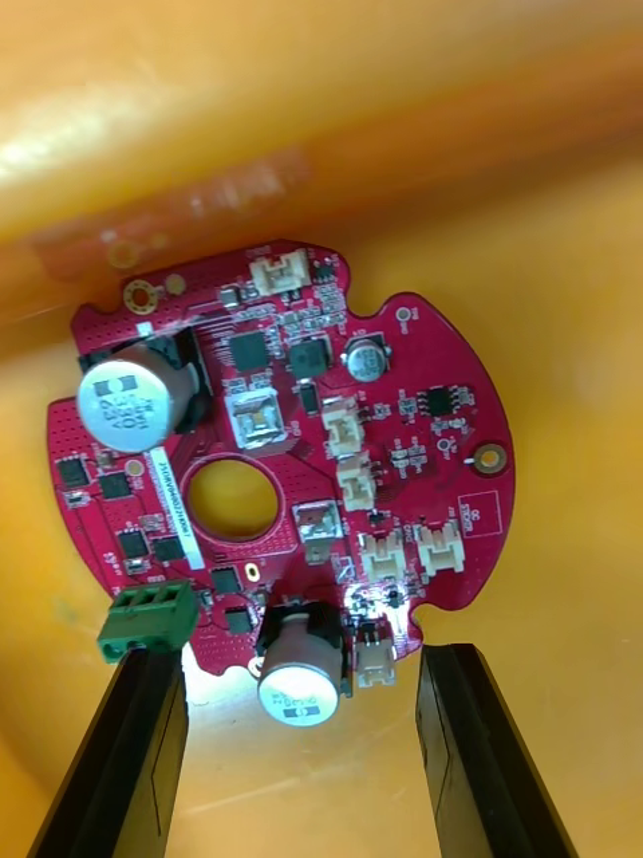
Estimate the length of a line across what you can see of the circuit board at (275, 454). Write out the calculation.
Physical span ≈ 9.0 cm
Opposite edges: (53, 475), (509, 434)
Apparent span = √((509 − 53)² + (475 − 434)²) = 458 px
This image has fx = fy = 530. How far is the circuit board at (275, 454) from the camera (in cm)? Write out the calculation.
Depth = focal length × physical span / apparent span = 530 × 9.0 / 458 = 10.4 cm
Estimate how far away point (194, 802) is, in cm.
14.2
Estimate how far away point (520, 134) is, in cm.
9.6
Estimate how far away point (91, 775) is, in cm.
7.2
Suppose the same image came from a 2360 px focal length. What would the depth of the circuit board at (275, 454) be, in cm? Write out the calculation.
Depth = focal length × physical span / apparent span = 2360 × 9.0 / 458 = 46.4 cm
